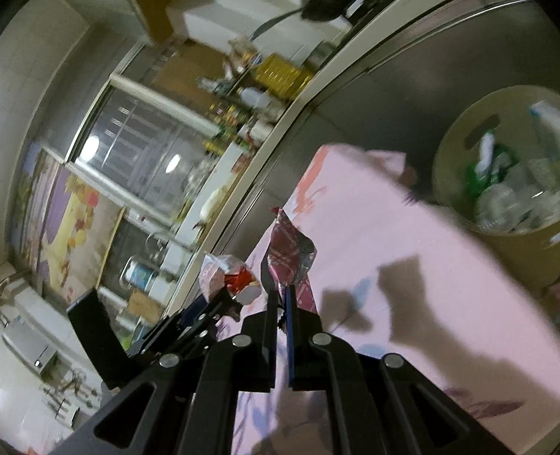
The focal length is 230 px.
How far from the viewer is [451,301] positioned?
120mm

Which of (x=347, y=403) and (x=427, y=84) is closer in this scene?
(x=347, y=403)

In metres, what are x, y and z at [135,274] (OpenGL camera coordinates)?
(-0.972, -0.308, -1.304)

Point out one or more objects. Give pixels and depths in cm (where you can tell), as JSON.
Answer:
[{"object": "dark red foil wrapper", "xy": [290, 251], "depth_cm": 14.5}, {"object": "tan round trash bin", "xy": [506, 176]}]

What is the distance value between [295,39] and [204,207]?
3.464ft

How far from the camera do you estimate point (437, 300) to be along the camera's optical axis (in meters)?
0.131

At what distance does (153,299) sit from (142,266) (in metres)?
0.235

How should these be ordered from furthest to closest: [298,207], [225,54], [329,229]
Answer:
1. [225,54]
2. [298,207]
3. [329,229]

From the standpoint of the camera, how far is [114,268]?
1.348m

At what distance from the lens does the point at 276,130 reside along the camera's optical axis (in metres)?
0.809

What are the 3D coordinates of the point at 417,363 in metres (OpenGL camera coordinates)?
(0.097, -0.095, -0.119)

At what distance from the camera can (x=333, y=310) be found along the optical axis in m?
0.230

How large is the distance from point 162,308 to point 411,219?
1577mm

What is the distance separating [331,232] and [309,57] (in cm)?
100.4

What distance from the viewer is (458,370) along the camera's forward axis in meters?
0.089

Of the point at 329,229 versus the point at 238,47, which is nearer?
the point at 329,229

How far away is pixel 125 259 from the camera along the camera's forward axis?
1.356 metres

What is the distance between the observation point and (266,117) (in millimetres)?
1032
